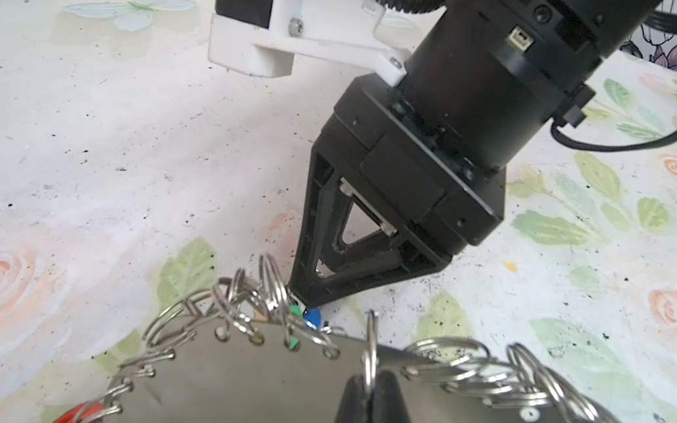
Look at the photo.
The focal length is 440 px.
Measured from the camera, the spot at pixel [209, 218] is 276 millimeters away.
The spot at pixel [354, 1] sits 180 millimeters from the camera.
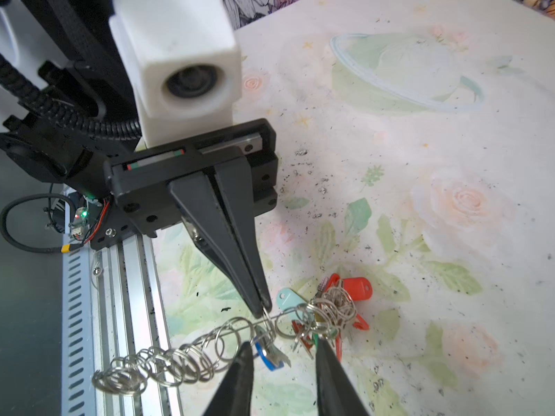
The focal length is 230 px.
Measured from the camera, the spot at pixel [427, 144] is 316 millimeters away.
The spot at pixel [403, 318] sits 229 millimeters from the camera.
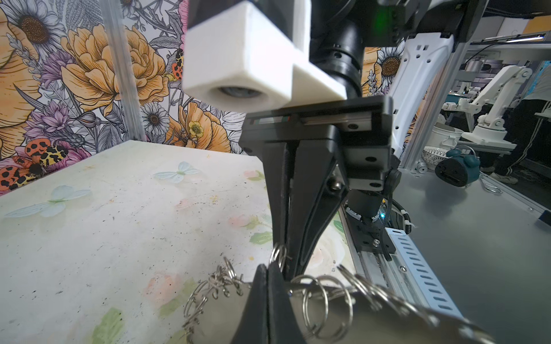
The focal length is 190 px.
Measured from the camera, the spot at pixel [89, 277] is 269 millimeters away.
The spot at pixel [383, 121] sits 104 millimeters from the camera.
